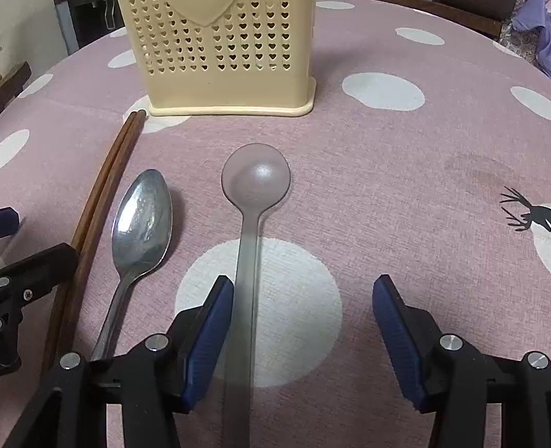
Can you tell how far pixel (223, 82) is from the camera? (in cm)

20

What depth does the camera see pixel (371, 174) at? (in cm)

17

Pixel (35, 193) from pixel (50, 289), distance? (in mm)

115

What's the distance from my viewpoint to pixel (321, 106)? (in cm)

22

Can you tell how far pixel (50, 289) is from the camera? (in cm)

12

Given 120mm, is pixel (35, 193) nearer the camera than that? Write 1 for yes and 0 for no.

0

